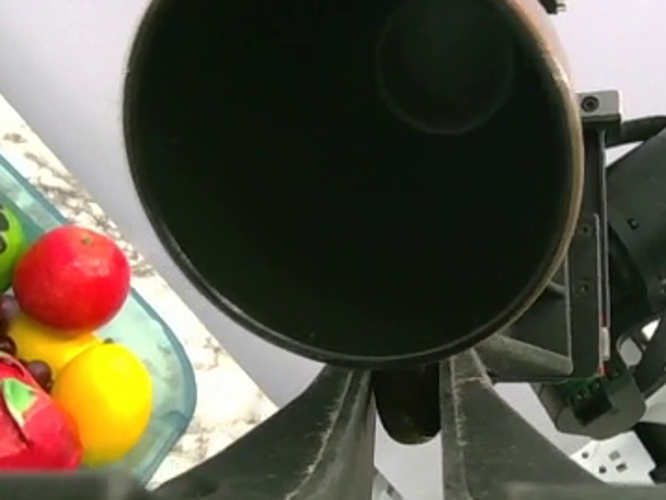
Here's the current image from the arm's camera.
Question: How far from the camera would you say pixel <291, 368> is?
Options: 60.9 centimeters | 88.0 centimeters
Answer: 88.0 centimeters

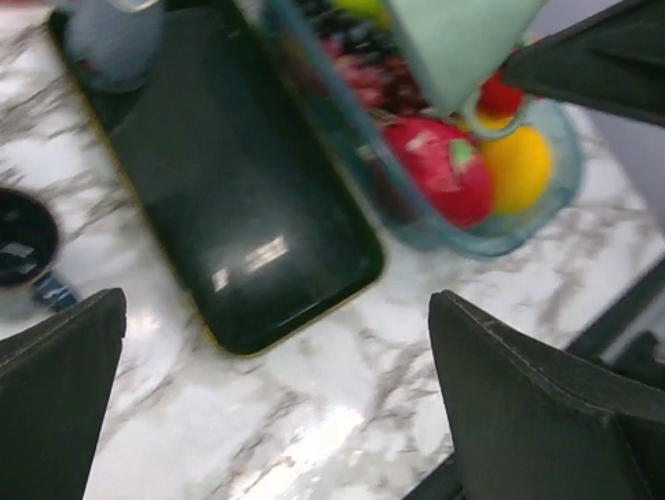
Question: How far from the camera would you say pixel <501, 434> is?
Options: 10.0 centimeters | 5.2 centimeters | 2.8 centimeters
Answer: 10.0 centimeters

